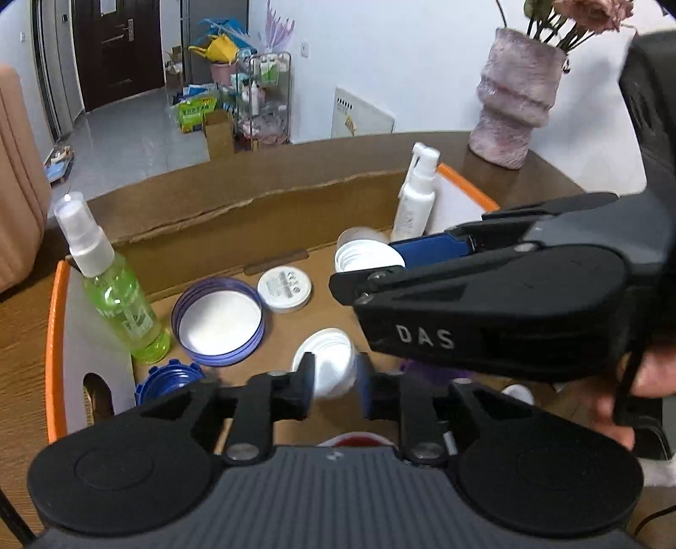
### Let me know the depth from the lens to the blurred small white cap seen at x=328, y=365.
about 152 millimeters

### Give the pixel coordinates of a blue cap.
x=169, y=380

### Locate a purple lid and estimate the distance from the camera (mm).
x=218, y=321, 212 millimeters

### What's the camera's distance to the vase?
about 376 millimeters

